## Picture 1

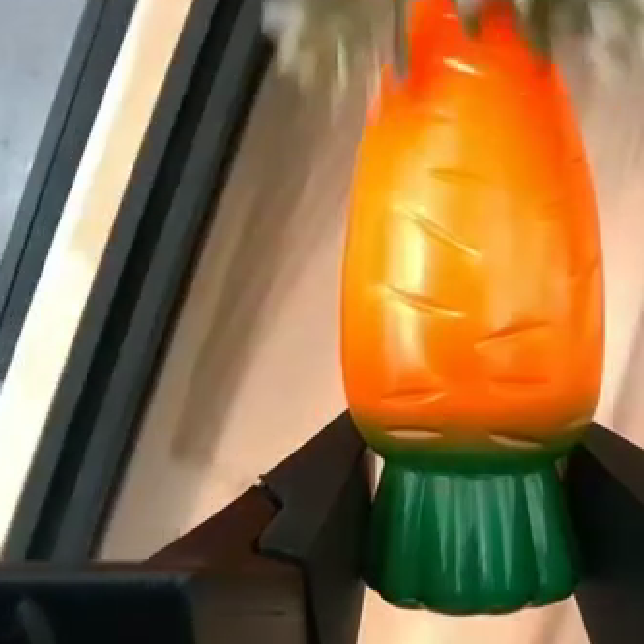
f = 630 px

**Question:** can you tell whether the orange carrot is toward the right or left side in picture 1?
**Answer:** right

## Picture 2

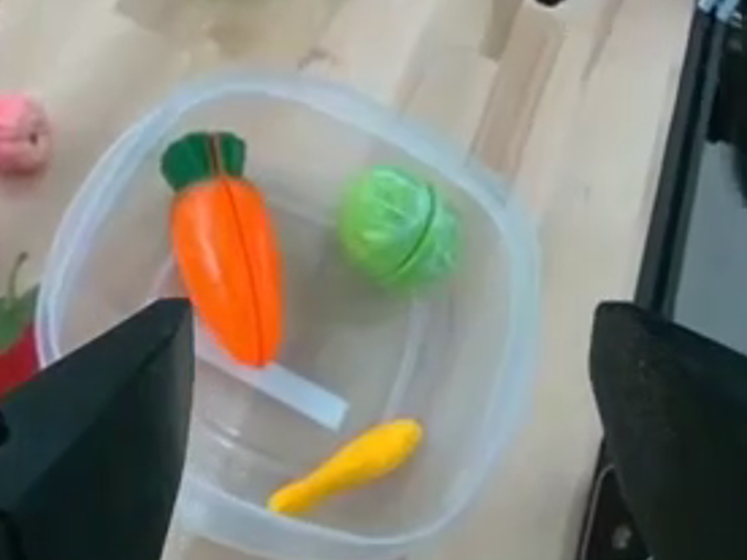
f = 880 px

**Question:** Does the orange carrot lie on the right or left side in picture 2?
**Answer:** left

